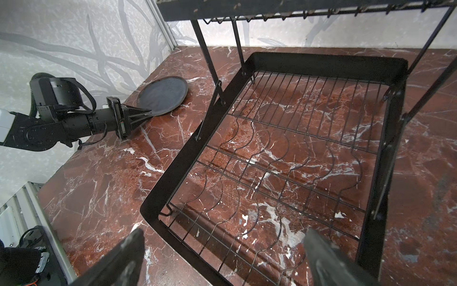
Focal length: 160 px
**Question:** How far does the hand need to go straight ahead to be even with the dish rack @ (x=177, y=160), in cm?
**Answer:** Roughly 18.8 cm.

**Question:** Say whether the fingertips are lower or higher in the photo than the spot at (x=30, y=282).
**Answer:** The fingertips are higher in the photo.

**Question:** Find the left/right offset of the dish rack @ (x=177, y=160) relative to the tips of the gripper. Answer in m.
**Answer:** 0.085 m to the left, more or less.

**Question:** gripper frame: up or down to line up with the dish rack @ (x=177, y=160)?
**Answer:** It's down.

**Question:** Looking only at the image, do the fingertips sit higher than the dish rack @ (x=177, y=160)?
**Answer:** No.

